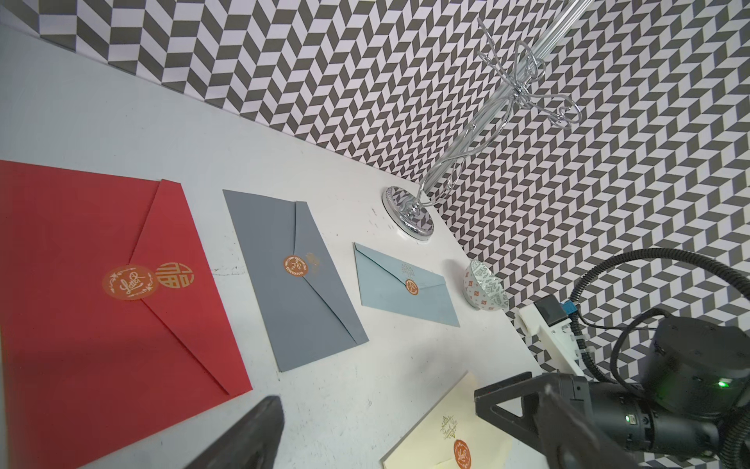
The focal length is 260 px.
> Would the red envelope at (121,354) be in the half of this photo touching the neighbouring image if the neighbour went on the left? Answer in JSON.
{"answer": "yes"}
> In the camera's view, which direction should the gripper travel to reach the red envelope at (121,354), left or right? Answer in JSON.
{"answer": "left"}
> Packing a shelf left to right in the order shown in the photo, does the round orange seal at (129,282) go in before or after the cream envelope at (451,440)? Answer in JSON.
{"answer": "before"}
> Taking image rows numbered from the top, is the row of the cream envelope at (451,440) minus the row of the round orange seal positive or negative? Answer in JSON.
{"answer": "positive"}
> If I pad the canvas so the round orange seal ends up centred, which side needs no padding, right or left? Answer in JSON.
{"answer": "right"}
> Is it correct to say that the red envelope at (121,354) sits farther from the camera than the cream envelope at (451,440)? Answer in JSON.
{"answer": "no"}
